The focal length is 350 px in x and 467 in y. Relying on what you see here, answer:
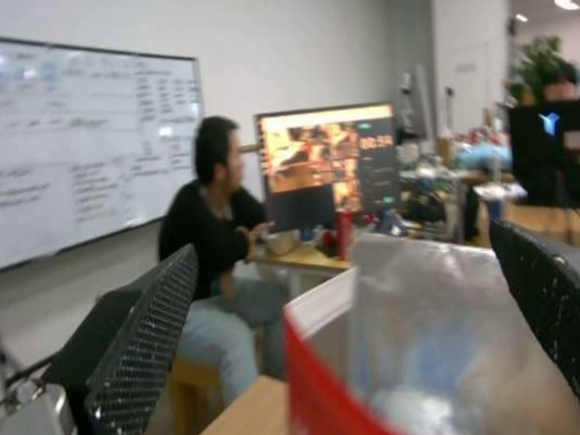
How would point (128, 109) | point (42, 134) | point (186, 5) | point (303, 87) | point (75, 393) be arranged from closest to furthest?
point (75, 393) → point (42, 134) → point (128, 109) → point (186, 5) → point (303, 87)

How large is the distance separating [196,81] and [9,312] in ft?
5.311

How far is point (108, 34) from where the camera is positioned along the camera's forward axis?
2.306 m

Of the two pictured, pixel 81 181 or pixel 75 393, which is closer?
pixel 75 393

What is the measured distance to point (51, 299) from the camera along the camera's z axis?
218.4 cm

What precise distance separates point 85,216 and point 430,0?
525.6cm

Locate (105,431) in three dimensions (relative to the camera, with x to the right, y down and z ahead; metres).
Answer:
(-0.037, 0.032, 0.072)

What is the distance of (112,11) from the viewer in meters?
2.322

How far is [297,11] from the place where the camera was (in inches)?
152.46

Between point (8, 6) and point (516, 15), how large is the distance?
567.8 centimetres

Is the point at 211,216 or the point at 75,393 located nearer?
the point at 75,393

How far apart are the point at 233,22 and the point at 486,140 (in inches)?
89.00

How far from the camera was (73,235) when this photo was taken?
2.084m

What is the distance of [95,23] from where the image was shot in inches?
88.50

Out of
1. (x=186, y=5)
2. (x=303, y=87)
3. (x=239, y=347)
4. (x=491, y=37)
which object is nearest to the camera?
(x=239, y=347)

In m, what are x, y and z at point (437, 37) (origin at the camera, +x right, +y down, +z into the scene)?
(2.257, -2.057, 5.176)

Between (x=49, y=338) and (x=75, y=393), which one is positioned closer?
(x=75, y=393)

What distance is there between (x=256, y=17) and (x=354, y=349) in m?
3.387

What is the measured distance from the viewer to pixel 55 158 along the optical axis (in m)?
2.004

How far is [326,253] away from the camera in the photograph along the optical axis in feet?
4.892

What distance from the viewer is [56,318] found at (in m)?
2.211

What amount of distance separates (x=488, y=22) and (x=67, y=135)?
5.132m

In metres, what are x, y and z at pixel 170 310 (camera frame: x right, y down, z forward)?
(-0.034, 0.020, 0.101)
